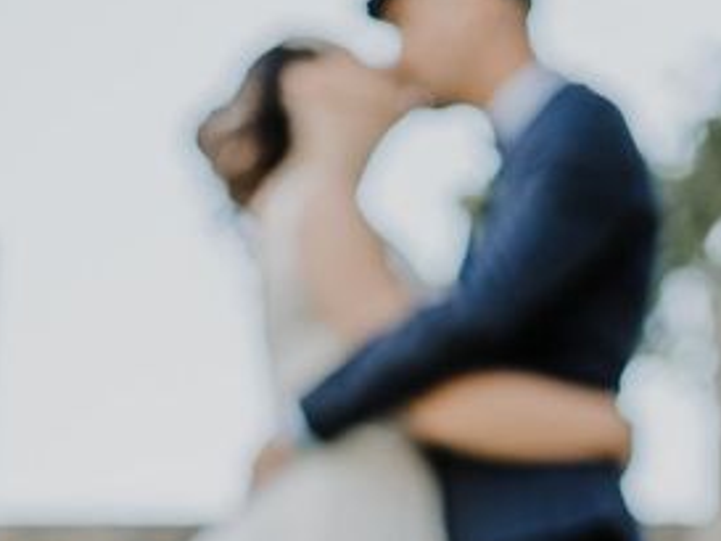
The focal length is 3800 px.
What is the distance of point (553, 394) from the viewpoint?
162 inches

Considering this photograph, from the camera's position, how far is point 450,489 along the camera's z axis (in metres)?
4.21

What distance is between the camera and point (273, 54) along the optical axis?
441cm

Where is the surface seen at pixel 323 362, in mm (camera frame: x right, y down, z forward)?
(-41, 103, 4232)

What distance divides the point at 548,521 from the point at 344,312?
1.15ft

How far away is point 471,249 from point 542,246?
0.12 meters

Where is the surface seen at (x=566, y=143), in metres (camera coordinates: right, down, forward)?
(0.22, -0.14, 4.12)

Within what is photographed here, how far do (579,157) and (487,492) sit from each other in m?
0.38

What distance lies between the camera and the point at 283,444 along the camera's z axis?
424 centimetres

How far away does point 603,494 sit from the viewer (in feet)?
13.5

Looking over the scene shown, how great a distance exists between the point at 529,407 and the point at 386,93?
18.0 inches

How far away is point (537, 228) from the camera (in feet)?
13.4

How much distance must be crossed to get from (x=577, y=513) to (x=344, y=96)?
23.3 inches

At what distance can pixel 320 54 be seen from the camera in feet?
14.4

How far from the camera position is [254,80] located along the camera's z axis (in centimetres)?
440

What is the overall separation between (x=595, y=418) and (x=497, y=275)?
190 millimetres

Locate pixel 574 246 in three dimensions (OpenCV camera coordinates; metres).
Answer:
(0.23, -0.03, 4.09)

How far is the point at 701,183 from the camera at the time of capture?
57.1 ft
